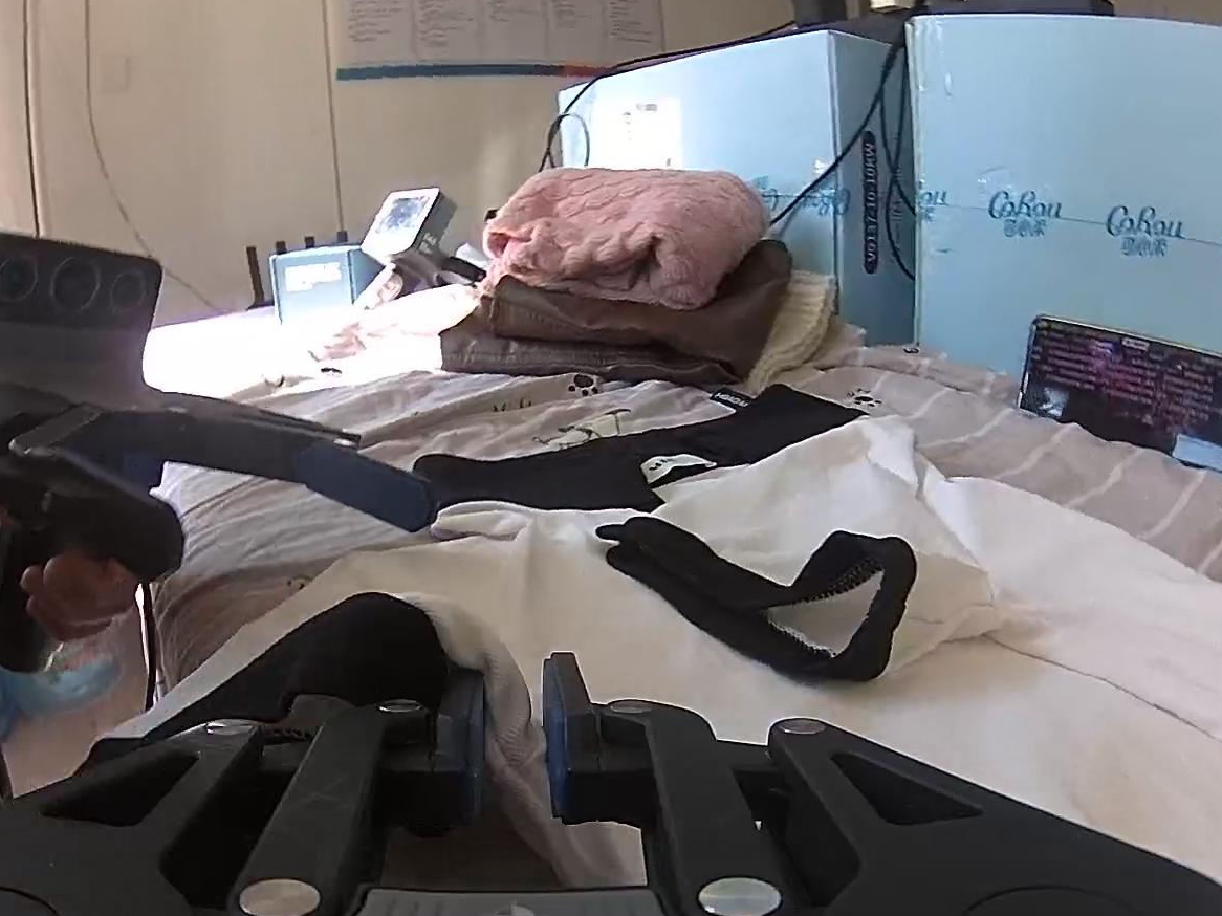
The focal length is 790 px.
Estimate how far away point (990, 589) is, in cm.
21.6
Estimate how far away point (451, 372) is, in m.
0.603
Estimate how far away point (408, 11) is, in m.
2.016
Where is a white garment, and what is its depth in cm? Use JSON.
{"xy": [1136, 697], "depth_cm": 16.3}
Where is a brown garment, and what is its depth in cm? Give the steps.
Pixel: (524, 328)
Opposite edges: (442, 356), (778, 307)
Apparent size = √((778 - 442)² + (356 - 307)²) = 340 px
Physical size ≈ 25.6 cm
Depth = focal length · physical size / apparent size = 790 · 25.6 / 340 = 59.5 cm
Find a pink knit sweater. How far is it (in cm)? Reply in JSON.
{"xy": [606, 234], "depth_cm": 53.0}
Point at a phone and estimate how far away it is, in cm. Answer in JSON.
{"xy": [1136, 390], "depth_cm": 36.3}
